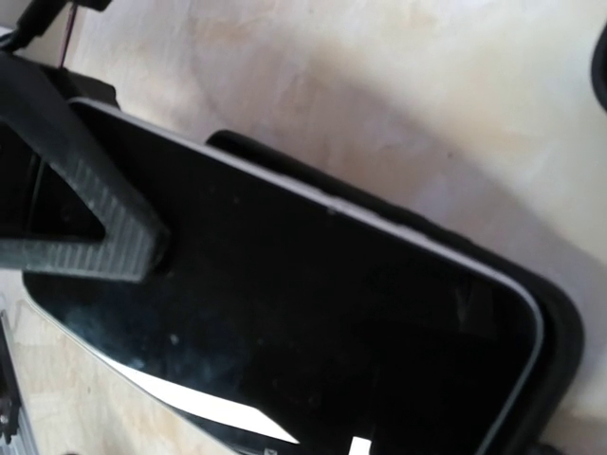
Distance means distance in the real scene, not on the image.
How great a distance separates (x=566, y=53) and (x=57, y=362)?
1.277ft

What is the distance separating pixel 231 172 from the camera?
0.372 ft

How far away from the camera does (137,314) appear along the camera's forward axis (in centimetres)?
12.5

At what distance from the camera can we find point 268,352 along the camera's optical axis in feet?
0.361

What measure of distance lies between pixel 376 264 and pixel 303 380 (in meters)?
0.031

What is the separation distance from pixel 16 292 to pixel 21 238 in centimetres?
44.7

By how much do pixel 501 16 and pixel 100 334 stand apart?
0.451 feet

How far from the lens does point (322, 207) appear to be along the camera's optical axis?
10.5 centimetres

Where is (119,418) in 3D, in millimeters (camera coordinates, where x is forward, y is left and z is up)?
(253, 101, -108)

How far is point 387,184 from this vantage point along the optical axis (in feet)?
0.436

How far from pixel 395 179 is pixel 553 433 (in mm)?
75

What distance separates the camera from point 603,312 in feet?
0.288

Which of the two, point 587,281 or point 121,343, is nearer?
point 587,281

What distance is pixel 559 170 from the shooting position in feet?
0.320

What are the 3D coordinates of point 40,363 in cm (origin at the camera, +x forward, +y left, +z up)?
(39.6, 23.3, -12.2)

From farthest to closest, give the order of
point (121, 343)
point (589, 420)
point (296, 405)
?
point (121, 343) → point (296, 405) → point (589, 420)

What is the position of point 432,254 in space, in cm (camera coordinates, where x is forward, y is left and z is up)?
(9.6, -2.7, -0.5)

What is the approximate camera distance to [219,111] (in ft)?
0.666

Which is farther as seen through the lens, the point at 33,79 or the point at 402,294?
the point at 33,79

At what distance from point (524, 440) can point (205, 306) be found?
78 millimetres

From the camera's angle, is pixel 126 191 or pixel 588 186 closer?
pixel 588 186

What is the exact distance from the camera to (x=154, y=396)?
124 millimetres

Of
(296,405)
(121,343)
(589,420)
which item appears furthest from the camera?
(121,343)
